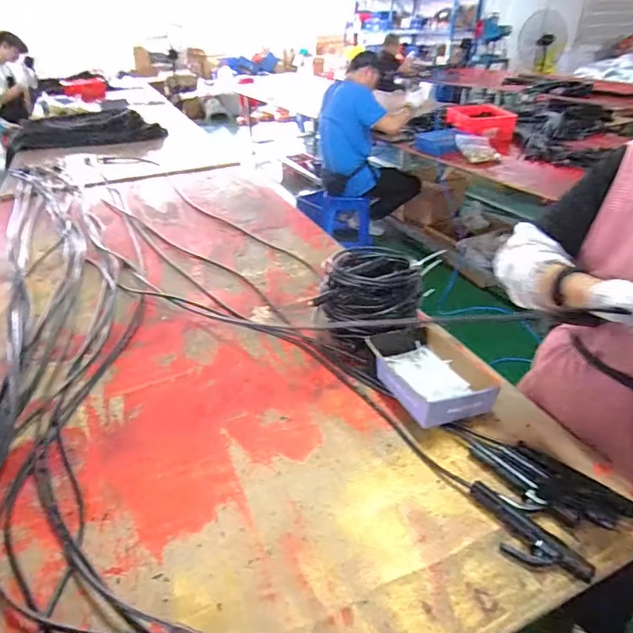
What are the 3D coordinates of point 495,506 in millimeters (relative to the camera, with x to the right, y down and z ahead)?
(289, 308, 743)

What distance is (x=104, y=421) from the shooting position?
0.949 meters

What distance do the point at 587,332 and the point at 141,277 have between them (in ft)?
4.000

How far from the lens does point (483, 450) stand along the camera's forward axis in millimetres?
836

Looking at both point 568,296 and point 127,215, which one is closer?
point 568,296

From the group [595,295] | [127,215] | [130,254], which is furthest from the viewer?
[127,215]

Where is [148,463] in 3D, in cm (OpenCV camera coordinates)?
(-31.6, 27.5, 86.2)

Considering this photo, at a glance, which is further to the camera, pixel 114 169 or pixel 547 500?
pixel 114 169

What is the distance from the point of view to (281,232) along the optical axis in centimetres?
175.8

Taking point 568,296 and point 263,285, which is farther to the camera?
point 263,285

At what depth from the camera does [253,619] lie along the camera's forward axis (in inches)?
24.95

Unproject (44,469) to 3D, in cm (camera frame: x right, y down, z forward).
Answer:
(-50.0, 28.2, 84.6)

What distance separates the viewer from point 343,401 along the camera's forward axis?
38.24 inches

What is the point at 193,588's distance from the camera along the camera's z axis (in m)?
0.670

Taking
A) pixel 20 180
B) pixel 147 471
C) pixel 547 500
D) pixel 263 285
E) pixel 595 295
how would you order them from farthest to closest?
pixel 20 180, pixel 263 285, pixel 147 471, pixel 547 500, pixel 595 295

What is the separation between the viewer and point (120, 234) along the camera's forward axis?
176.6 centimetres

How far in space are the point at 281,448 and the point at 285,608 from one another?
0.283m

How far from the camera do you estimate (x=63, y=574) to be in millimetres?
684

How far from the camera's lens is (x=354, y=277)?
3.552 feet

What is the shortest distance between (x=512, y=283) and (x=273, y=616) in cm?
62.6

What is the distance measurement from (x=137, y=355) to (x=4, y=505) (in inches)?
17.30

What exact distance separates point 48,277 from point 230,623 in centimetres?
122.9

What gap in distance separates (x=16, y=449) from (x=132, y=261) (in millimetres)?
815
